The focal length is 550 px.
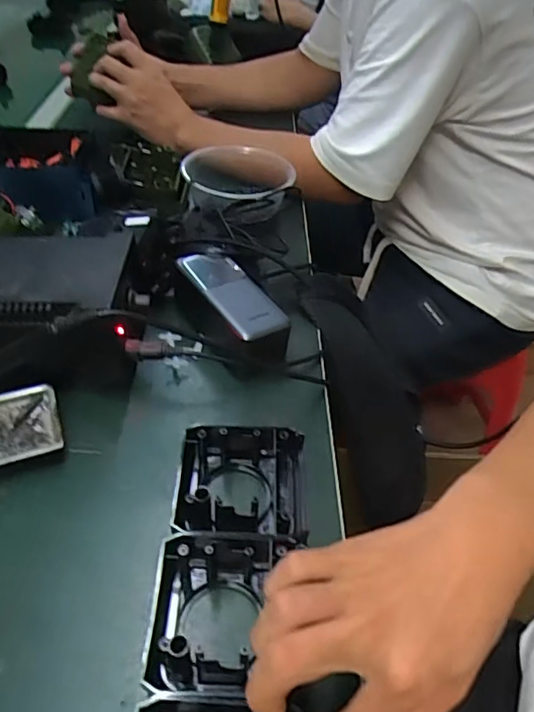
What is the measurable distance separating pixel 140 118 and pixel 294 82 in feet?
1.01

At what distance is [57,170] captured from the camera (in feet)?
2.06

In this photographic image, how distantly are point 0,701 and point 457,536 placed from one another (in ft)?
0.86

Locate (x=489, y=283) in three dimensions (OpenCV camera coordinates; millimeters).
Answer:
(328, -107, 813)

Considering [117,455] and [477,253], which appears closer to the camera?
[117,455]

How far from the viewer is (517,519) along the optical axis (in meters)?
0.29

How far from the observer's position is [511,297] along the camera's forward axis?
815 mm

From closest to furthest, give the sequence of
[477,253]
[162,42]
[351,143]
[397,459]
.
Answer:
[397,459]
[351,143]
[477,253]
[162,42]

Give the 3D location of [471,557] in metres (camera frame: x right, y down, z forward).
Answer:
(0.103, 0.101, 0.277)

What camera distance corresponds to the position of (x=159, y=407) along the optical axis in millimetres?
468

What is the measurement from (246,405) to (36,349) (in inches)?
7.16

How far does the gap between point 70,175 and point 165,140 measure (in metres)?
0.20

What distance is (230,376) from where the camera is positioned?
495 millimetres

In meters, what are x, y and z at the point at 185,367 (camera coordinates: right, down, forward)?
(-0.072, 0.010, 0.493)

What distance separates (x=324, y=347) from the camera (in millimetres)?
538

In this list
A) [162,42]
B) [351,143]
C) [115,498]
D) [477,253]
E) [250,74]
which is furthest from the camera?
[162,42]

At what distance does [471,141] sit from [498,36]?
0.434ft

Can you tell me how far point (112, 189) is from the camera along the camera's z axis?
626mm

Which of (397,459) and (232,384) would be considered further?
(397,459)

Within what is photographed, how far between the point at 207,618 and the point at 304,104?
0.89 metres

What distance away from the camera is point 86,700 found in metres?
0.30

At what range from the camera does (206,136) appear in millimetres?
781
